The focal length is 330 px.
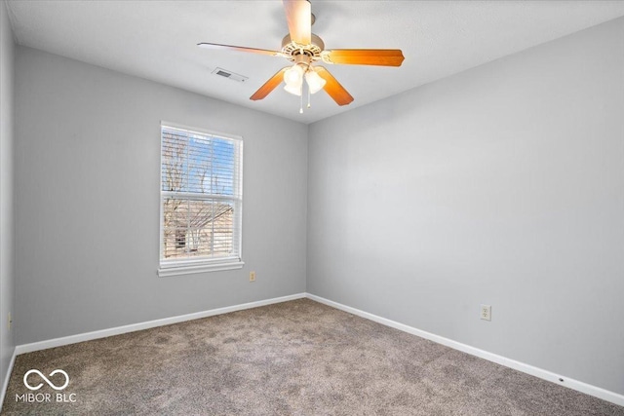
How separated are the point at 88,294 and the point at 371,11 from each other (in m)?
3.13

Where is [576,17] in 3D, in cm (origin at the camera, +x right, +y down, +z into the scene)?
(167, -120, 206)

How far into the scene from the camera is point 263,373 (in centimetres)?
230

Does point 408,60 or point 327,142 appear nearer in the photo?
point 408,60

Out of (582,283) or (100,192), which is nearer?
(582,283)

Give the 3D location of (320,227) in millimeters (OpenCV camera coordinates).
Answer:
(108, 254, 4266)

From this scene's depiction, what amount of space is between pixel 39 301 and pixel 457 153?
12.0 feet

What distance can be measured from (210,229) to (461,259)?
256 cm

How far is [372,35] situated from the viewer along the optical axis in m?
2.31

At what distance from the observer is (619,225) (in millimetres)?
2033

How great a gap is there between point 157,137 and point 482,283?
323 cm

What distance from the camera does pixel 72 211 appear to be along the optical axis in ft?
9.03

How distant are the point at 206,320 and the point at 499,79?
350 cm

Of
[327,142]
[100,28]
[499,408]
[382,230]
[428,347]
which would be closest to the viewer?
[499,408]

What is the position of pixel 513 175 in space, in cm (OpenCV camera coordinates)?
(154, -25, 250)

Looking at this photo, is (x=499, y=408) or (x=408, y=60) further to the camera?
(x=408, y=60)

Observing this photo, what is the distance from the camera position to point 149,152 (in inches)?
125

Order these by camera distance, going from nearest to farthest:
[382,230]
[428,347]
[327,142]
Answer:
[428,347] → [382,230] → [327,142]

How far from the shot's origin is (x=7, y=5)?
2.07m

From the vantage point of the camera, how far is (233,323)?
3316 mm

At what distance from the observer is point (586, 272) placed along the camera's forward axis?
216cm

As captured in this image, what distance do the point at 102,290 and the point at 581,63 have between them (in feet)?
13.4

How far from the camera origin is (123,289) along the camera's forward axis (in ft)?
9.86
